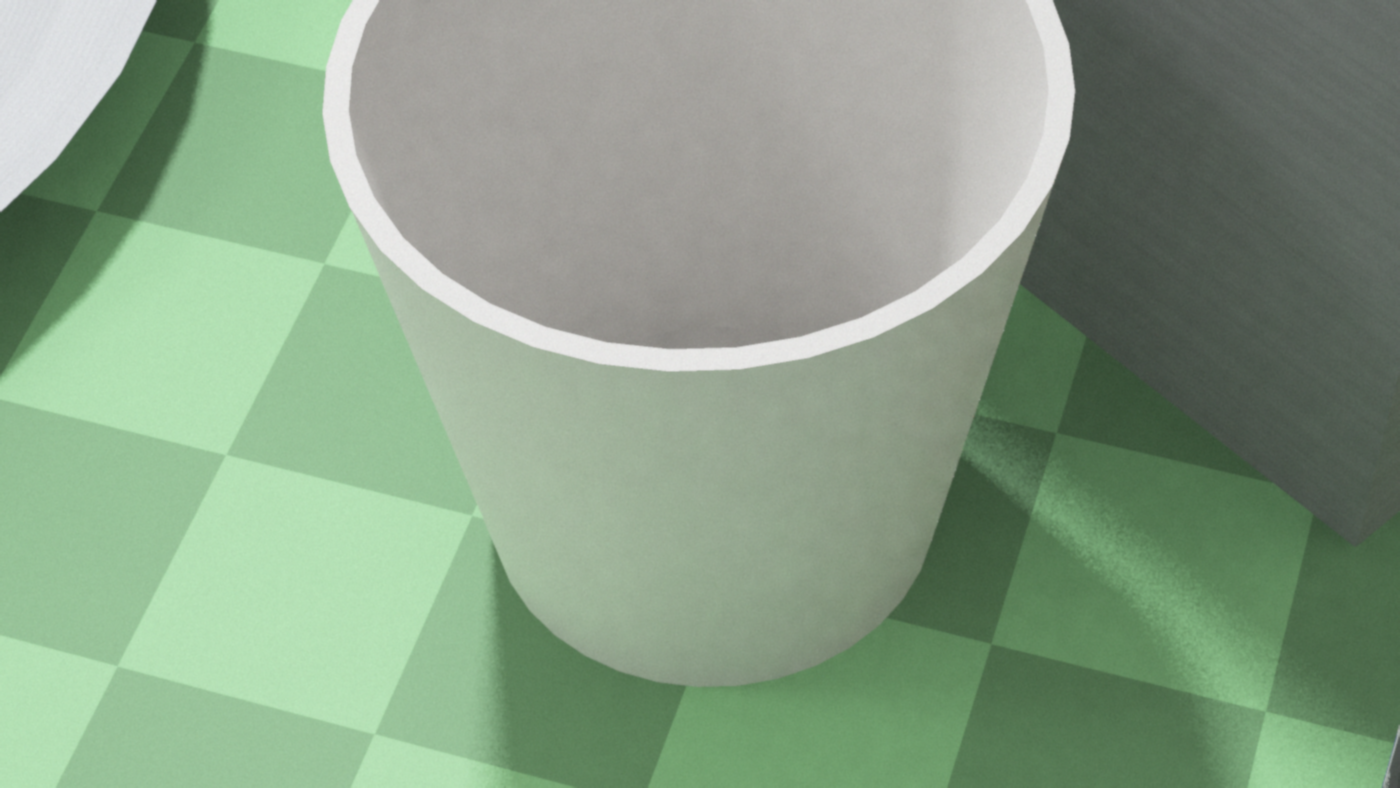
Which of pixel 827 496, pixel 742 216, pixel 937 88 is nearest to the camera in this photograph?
pixel 827 496

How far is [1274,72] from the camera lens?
0.375 meters

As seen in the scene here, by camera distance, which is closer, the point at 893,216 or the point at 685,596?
the point at 685,596

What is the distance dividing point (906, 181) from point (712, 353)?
0.080 metres

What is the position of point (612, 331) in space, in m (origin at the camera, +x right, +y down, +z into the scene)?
(-0.012, -0.009, 0.437)

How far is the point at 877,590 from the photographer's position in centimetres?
40.2

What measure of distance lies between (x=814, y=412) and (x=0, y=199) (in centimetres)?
15.0

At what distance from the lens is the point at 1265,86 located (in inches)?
14.88

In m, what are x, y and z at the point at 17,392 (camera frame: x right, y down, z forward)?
(-0.099, 0.000, 0.443)

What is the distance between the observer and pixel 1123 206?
417 mm

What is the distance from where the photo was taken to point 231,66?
482 millimetres

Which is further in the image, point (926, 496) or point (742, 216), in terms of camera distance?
point (742, 216)

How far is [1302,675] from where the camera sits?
0.407 meters

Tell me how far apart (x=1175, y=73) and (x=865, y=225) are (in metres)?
0.050

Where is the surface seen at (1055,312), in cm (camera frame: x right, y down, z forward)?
(5.2, -1.2, 44.7)

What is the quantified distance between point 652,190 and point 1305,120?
0.309 ft

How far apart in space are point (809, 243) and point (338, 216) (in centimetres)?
7.8

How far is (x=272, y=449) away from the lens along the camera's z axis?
1.427ft

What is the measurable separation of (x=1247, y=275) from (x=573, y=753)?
4.28 inches

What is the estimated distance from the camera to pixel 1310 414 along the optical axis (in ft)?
1.346

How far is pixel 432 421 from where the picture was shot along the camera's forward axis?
1.435ft

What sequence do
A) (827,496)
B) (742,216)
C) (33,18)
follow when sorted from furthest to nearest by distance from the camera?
(33,18), (742,216), (827,496)
